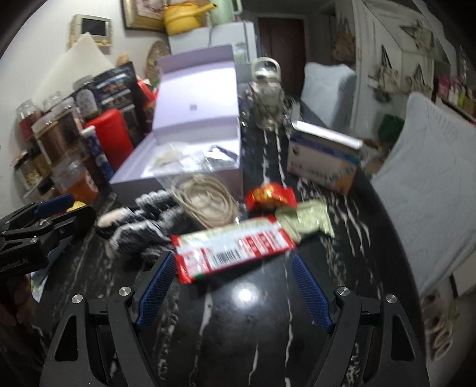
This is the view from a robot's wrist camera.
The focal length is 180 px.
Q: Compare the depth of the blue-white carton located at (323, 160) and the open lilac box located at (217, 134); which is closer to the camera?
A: Pretty sure it's the blue-white carton.
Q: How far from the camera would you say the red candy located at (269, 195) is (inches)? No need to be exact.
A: Around 9 inches.
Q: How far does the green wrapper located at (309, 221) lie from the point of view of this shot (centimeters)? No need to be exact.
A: That's 22 centimeters.
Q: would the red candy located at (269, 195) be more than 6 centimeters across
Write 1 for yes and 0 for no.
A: 0
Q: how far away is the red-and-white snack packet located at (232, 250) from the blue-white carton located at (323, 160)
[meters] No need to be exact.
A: approx 0.19 meters
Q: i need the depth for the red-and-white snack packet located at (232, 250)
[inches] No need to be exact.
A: Around 8 inches.
